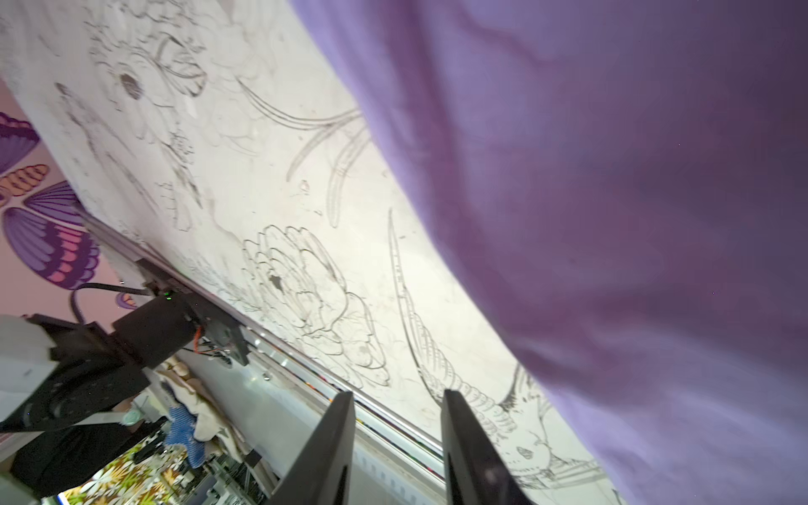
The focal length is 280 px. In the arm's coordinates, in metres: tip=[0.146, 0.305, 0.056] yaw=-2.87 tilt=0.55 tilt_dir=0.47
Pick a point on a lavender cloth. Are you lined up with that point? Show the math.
Lavender cloth: pixel (590, 135)
Where the gripper would land: (455, 312)
Error right in the image ≈ 0.030 m
Error up in the image ≈ 0.077 m
Image right, in the arm's axes = (cos(yaw), sin(yaw)) = (cos(-2.87), sin(-2.87)) = (-0.963, -0.268)
Image up, in the arm's axes = (-sin(yaw), cos(yaw)) = (0.268, -0.963)
Move = error right × image right + error up × image up = 0.030 × (-0.963, -0.268) + 0.077 × (0.268, -0.963) = (-0.008, -0.082) m
Target = tip + move = (0.146, 0.305) + (-0.008, -0.082) = (0.138, 0.223) m
Distance to move = √((-0.008)² + (-0.082)²) = 0.082 m
Lined up (within 0.02 m)? 0.082 ≥ 0.02, so no
